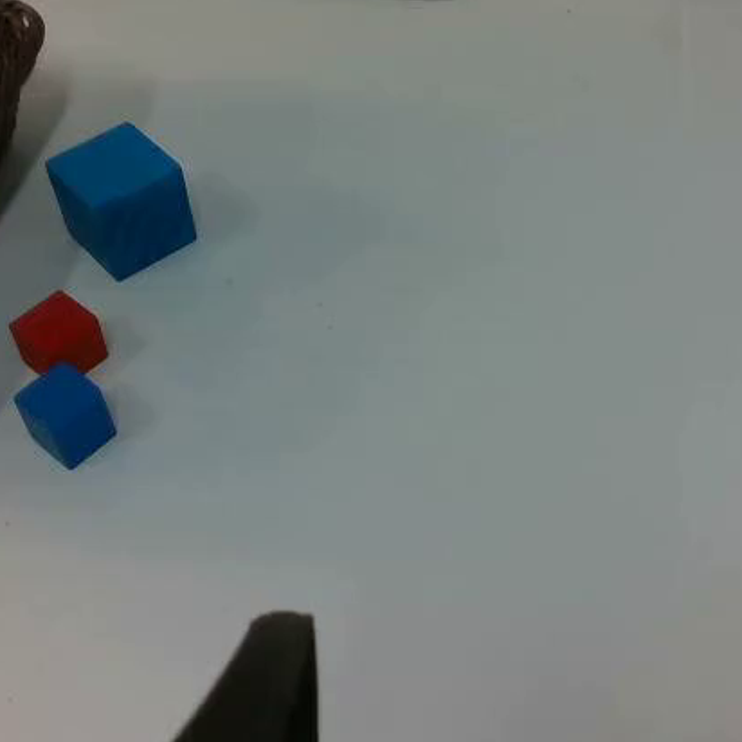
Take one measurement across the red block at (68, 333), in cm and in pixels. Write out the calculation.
Physical size ≈ 4.1 cm
Edge pixels: (24, 363), (96, 315)
Apparent size = sqrt((96 - 24)^2 + (363 - 315)^2) = 87 px
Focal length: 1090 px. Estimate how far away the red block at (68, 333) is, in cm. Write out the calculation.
Depth = focal length * physical size / apparent size = 1090 * 4.1 / 87 = 51.4 cm
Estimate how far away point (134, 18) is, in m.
0.730
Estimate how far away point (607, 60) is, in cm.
67.8
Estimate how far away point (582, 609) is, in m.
0.431
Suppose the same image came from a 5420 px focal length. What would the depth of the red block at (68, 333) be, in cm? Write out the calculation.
Depth = focal length * physical size / apparent size = 5420 * 4.1 / 87 = 255.4 cm
